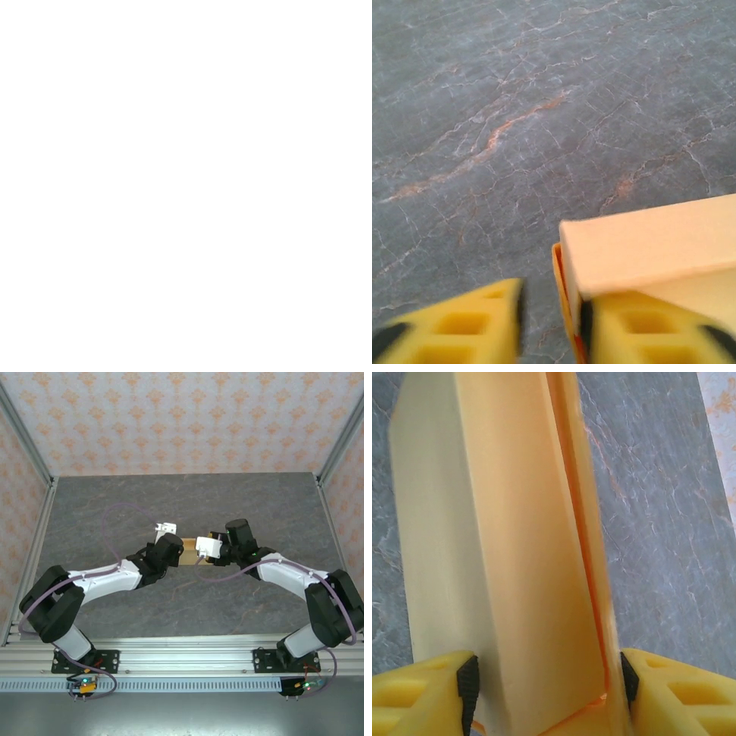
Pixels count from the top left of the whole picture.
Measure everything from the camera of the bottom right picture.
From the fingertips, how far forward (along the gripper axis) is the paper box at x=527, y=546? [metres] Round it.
Still 0.01 metres.

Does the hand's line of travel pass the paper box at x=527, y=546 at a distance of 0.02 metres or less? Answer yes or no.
No.

